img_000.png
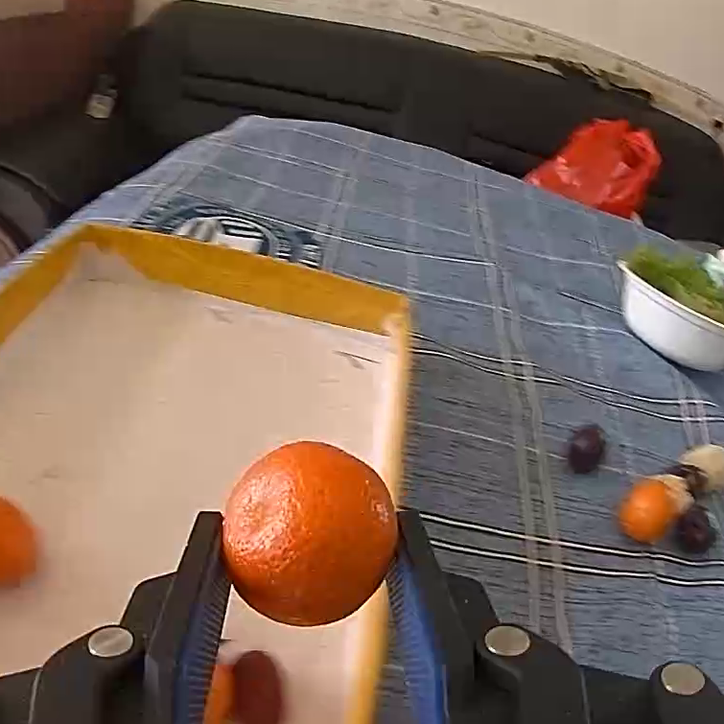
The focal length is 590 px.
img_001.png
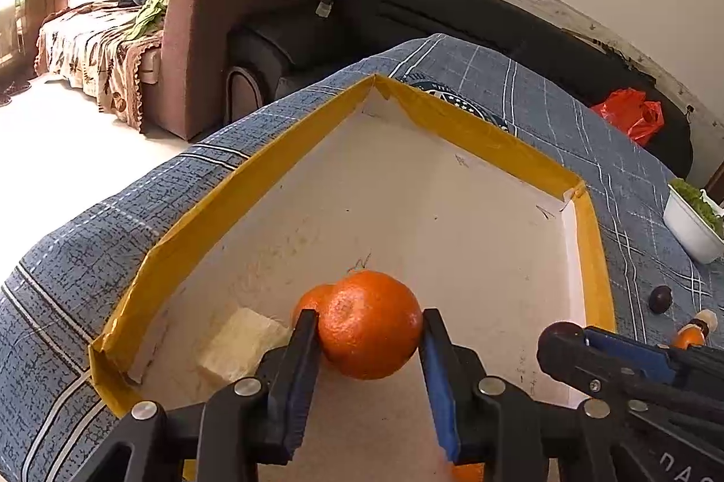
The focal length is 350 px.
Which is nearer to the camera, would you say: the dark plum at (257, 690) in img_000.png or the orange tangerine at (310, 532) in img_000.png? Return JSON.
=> {"estimate": "orange tangerine"}
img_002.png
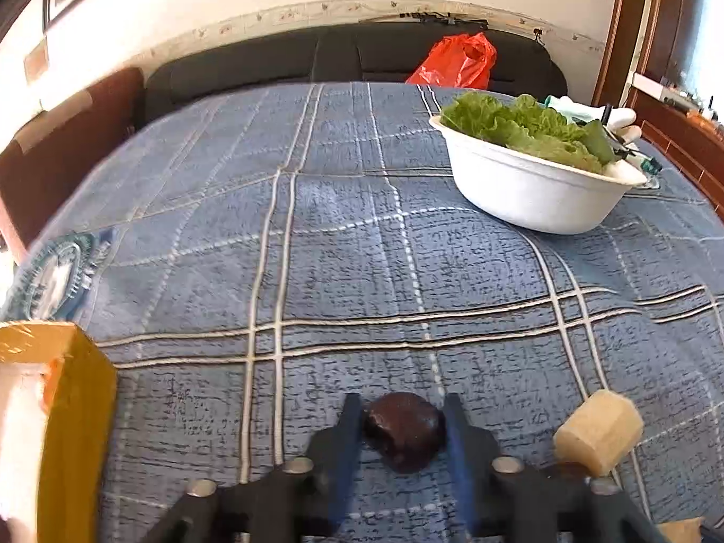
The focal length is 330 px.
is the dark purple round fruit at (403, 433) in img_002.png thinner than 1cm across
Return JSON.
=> {"estimate": false}
